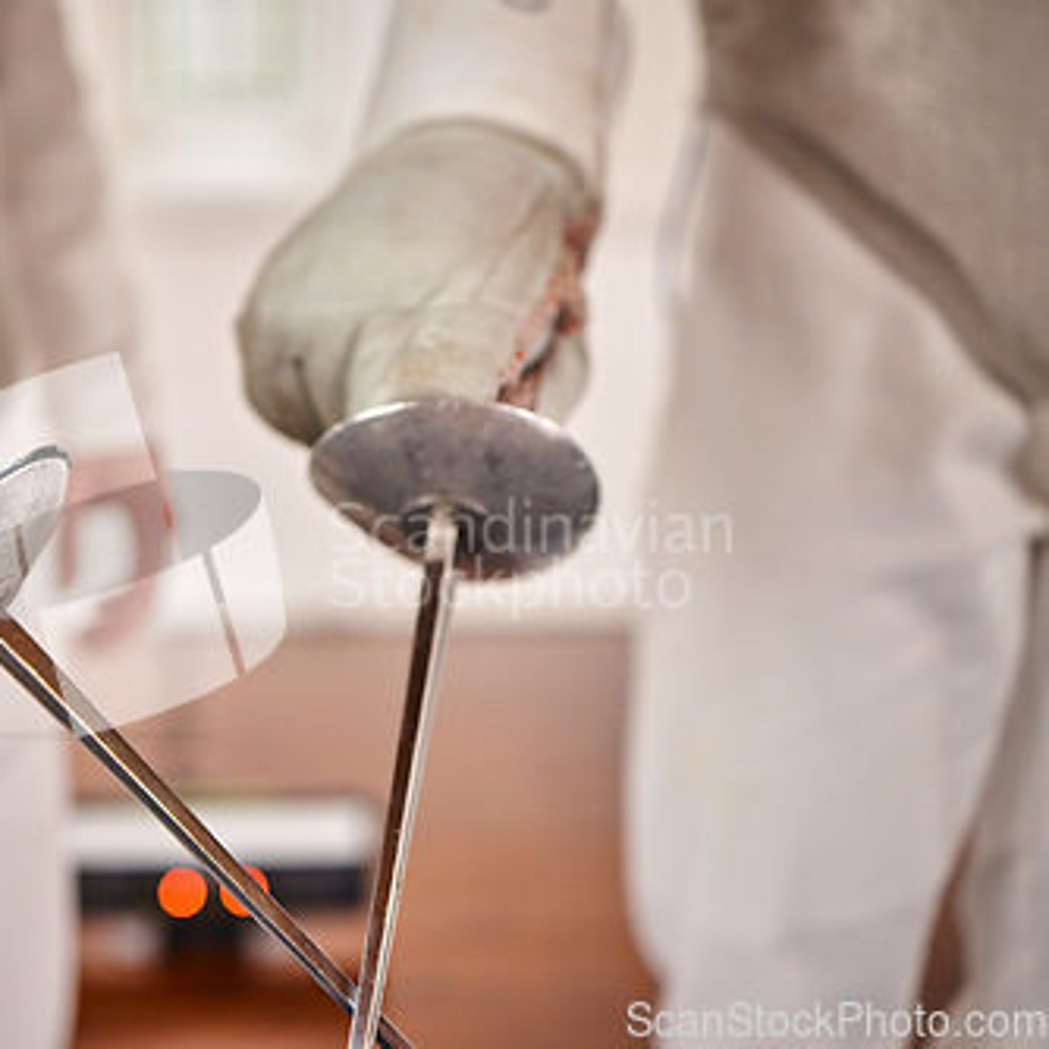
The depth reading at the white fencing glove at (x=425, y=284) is 768 millimeters.
